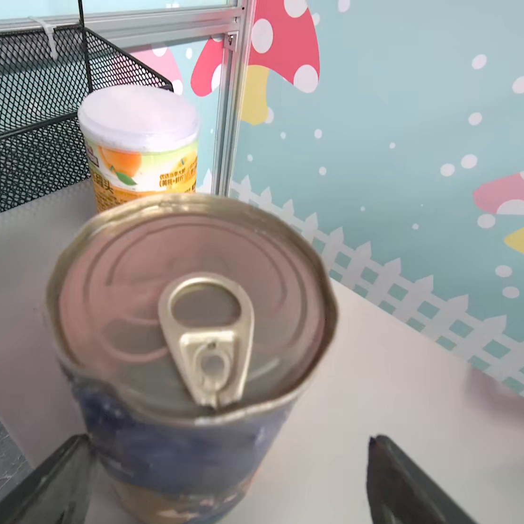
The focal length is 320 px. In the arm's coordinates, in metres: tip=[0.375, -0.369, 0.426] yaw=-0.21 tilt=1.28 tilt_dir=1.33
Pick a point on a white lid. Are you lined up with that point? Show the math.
White lid: at (132, 117)
Going straight down, the gripper lands at: (210, 511)
Gap right in the picture ≈ -0.058 m
Gap up in the picture ≈ 0.167 m
Picture right, in the arm's axes = (cos(yaw), sin(yaw)) = (cos(-0.21), sin(-0.21)) = (0.978, -0.208)
Picture up, in the arm's axes = (-sin(yaw), cos(yaw)) = (0.208, 0.978)
Move = gap right * picture right + gap up * picture up = -0.058 * (0.978, -0.208) + 0.167 * (0.208, 0.978) = (-0.022, 0.175) m
Goal = tip + move = (0.375, -0.369) + (-0.022, 0.175) = (0.353, -0.194) m
Length of the move = sqrt((-0.022)^2 + 0.175^2) = 0.176 m
Lined up (within 0.02 m)? 0.176 >= 0.02, so no
